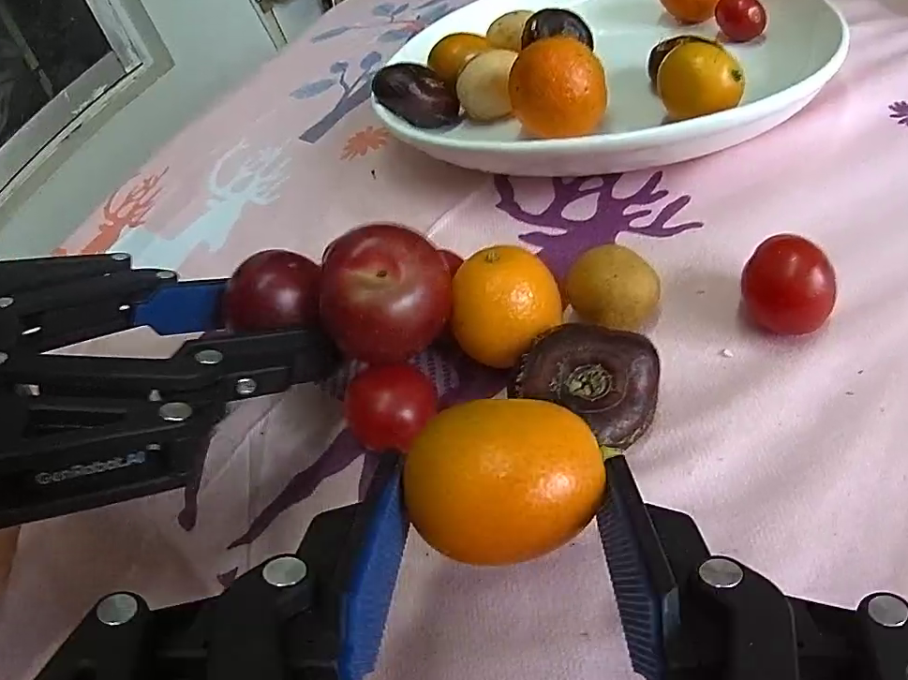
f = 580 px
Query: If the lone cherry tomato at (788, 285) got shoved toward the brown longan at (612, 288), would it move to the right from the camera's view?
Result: No.
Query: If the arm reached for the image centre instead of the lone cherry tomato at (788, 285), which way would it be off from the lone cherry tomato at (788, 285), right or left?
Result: Left.
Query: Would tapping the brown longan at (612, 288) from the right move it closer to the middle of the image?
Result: Yes.
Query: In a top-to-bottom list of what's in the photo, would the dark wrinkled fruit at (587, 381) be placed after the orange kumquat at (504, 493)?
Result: No.
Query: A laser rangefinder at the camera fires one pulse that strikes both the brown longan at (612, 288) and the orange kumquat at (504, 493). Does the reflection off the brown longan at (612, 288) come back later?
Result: Yes.
